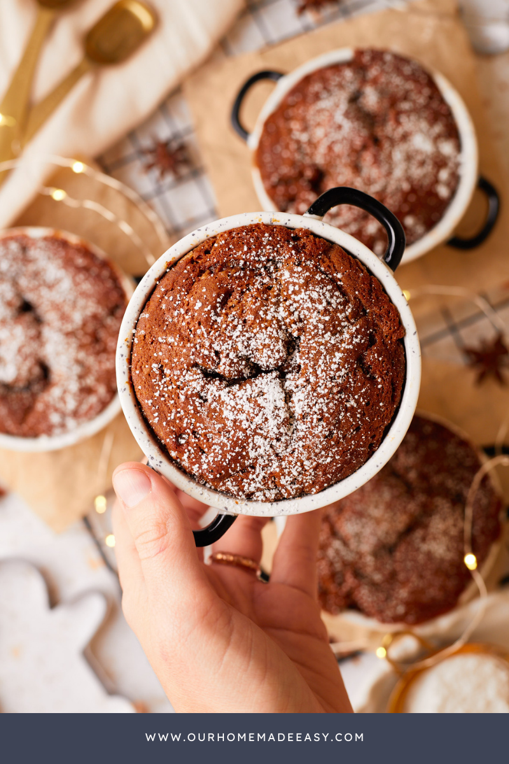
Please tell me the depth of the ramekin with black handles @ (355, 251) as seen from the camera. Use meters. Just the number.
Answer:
0.280
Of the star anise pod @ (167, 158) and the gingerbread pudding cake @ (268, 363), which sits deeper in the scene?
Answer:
star anise pod
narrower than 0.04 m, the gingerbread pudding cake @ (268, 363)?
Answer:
Nope.
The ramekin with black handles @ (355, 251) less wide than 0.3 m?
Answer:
Yep.
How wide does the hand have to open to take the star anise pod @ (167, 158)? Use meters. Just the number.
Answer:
0.027
